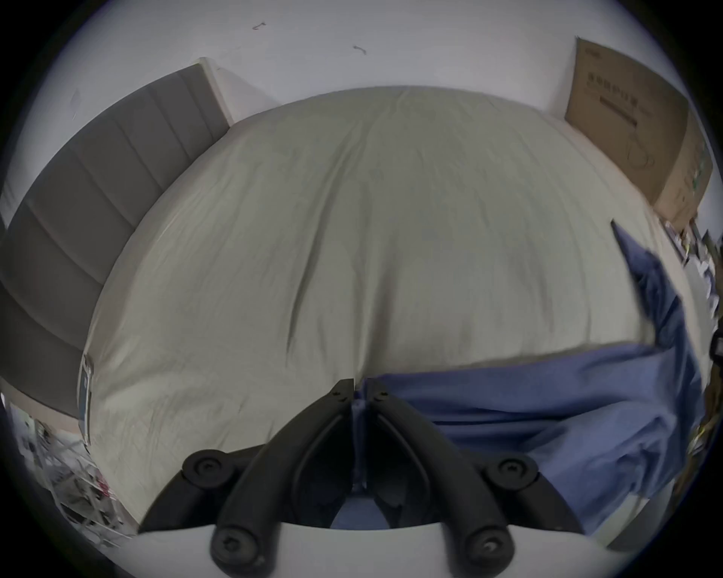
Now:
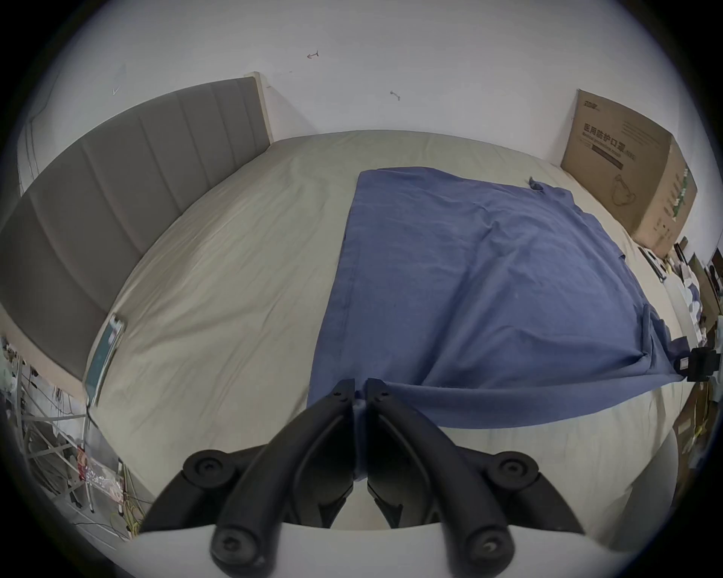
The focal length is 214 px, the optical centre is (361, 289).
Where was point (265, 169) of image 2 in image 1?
[210, 161]
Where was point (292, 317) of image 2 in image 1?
[189, 380]
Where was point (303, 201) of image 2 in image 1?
[225, 201]
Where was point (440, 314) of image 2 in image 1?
hidden
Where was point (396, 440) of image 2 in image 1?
on the gripper
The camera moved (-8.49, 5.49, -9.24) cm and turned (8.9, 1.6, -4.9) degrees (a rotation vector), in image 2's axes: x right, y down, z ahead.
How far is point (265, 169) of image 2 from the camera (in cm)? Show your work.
In image 1: (210, 161)
Lens distortion: too large to triangulate
Depth ~ 51.3 cm
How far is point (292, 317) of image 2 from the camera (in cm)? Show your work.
In image 1: (189, 380)
Lens distortion: too large to triangulate
Depth ~ 20.7 cm
